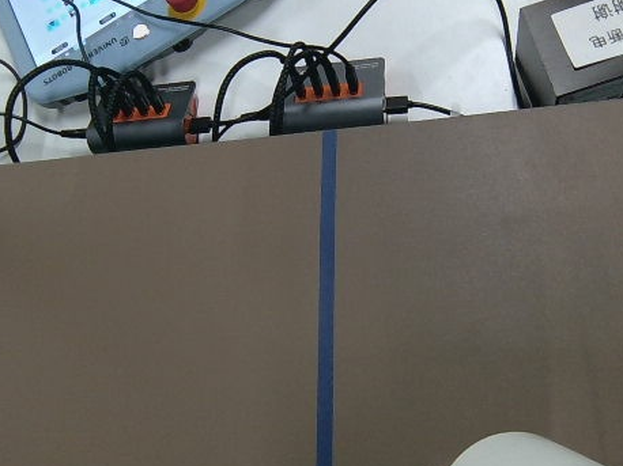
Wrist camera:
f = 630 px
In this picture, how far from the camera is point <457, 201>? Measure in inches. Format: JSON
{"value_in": 15.6}
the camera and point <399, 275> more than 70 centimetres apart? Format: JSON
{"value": false}
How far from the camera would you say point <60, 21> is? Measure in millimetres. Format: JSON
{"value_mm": 634}
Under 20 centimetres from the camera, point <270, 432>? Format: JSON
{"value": false}
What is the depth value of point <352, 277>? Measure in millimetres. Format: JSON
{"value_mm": 399}
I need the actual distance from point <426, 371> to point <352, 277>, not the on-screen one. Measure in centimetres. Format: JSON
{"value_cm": 7.5}
